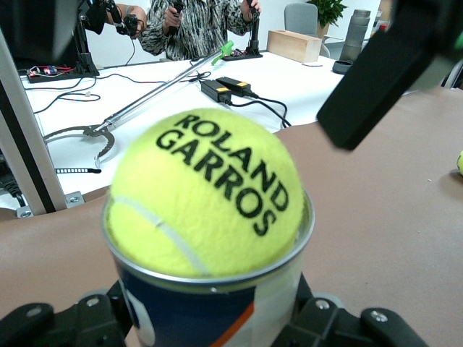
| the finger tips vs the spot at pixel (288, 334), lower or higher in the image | Higher. |
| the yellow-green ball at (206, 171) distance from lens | 0.08 meters. |
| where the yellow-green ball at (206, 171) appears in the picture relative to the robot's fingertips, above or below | Above. |
